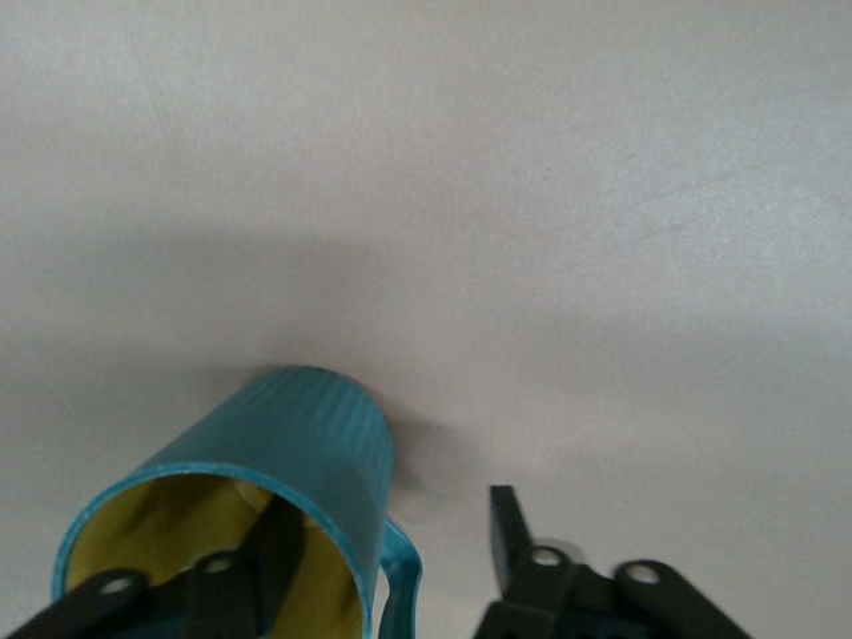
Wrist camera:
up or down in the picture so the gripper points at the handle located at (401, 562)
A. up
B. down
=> B. down
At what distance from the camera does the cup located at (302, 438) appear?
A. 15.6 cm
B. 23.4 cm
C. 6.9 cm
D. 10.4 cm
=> A. 15.6 cm
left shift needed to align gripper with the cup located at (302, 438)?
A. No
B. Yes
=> B. Yes
